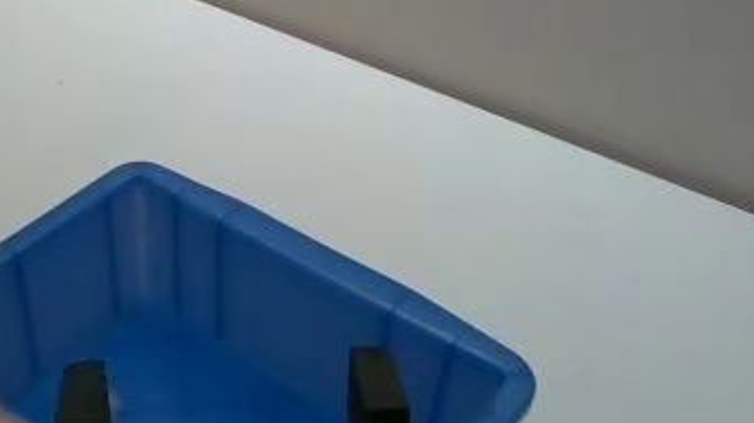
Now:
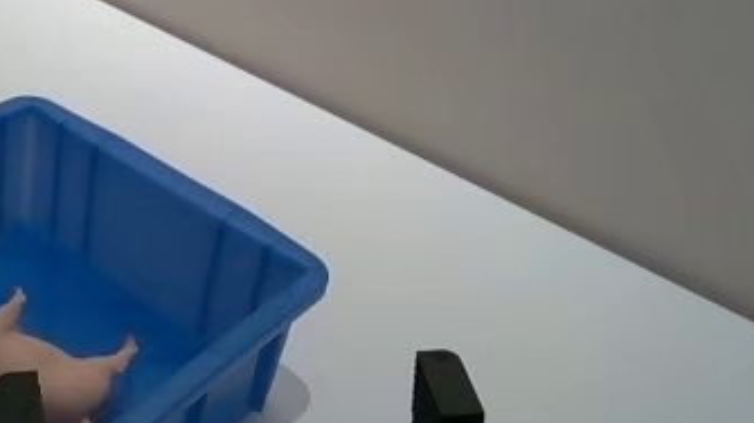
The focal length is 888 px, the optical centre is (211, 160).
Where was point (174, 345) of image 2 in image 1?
out of view
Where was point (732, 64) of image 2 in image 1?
out of view
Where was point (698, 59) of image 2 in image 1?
out of view
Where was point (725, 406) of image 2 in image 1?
out of view
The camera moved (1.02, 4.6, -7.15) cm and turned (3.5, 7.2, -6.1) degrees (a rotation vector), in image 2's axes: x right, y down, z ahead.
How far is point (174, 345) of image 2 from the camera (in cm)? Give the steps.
In image 1: out of view, so can't triangulate
Depth ≈ 39.1 cm
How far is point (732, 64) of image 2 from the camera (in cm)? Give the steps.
In image 1: out of view, so can't triangulate
Depth ≈ 50.1 cm
